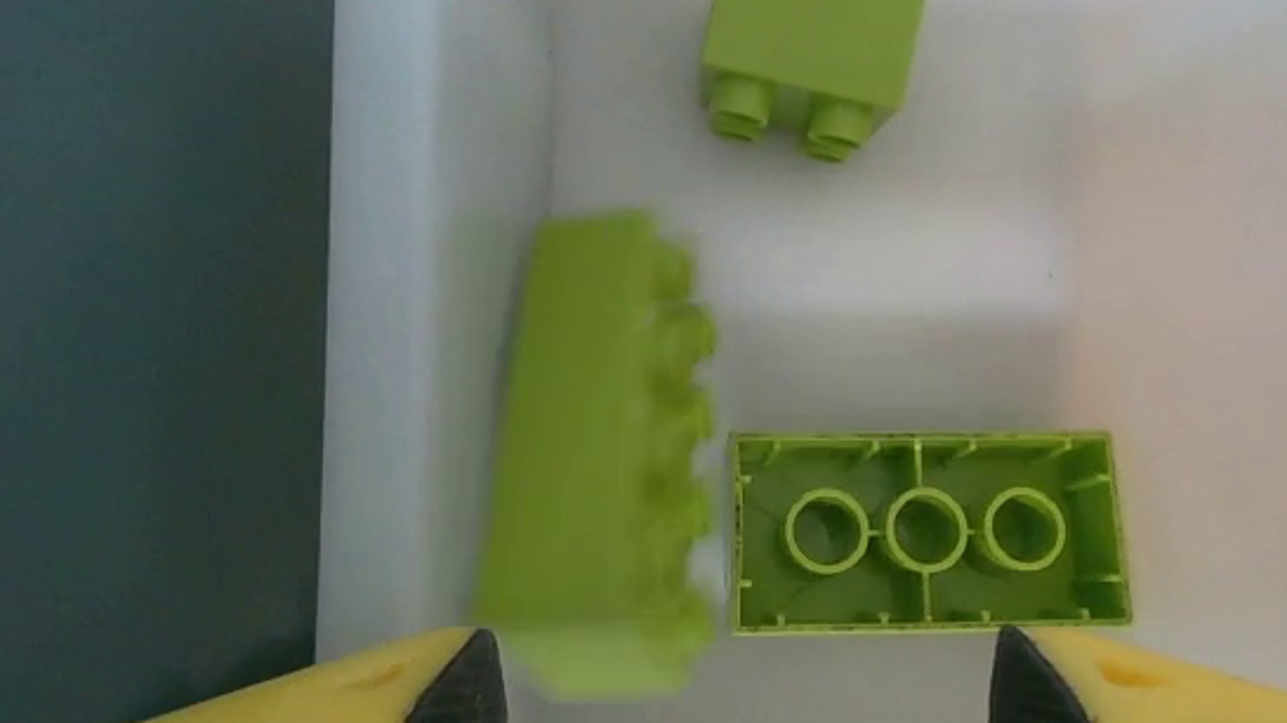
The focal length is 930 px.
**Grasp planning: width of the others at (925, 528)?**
3.0 cm

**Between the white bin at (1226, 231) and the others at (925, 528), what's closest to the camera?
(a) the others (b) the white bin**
b

